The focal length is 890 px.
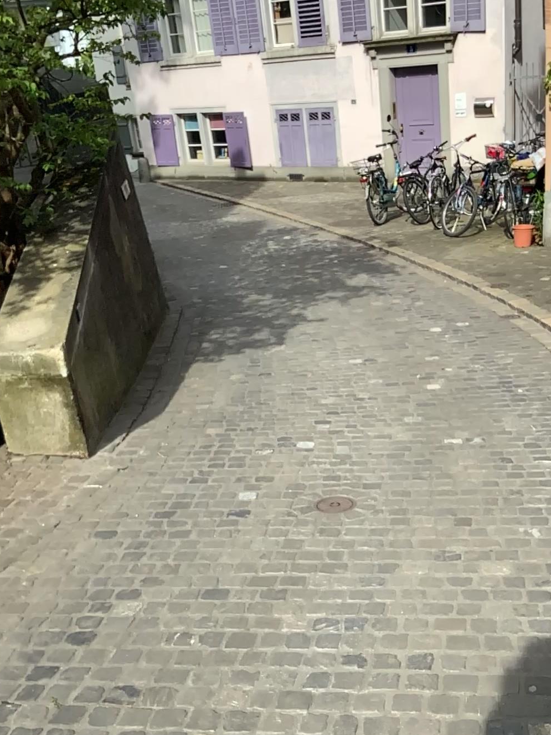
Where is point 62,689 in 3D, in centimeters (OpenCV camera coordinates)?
(-63, 96, 263)

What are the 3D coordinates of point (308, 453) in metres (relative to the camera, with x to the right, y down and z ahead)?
(0.16, 0.43, 4.43)

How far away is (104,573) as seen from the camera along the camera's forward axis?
3.34m

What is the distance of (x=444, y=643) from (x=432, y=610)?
20 centimetres

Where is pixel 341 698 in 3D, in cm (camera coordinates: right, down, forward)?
(18, 93, 246)

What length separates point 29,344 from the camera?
14.8 ft

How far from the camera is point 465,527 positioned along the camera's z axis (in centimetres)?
347

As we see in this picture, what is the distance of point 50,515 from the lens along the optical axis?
3.91 metres

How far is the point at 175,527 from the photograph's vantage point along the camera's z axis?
3.69 metres

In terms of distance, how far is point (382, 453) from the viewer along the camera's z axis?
4.36 m

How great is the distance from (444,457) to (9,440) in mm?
2209

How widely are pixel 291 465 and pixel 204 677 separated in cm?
174

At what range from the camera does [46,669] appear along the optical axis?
275 cm

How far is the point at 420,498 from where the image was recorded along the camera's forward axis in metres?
3.79

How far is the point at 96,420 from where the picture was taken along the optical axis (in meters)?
4.75
